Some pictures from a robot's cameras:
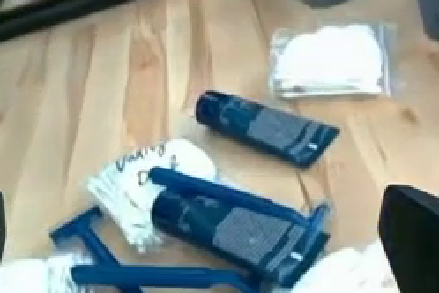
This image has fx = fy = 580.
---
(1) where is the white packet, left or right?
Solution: right
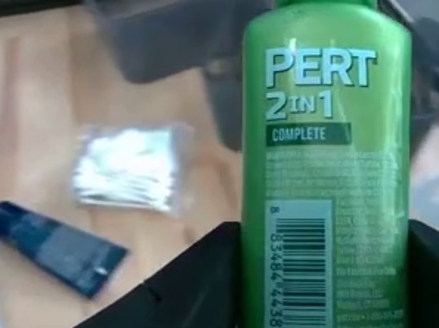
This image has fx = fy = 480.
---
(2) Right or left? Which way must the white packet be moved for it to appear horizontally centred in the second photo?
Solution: right
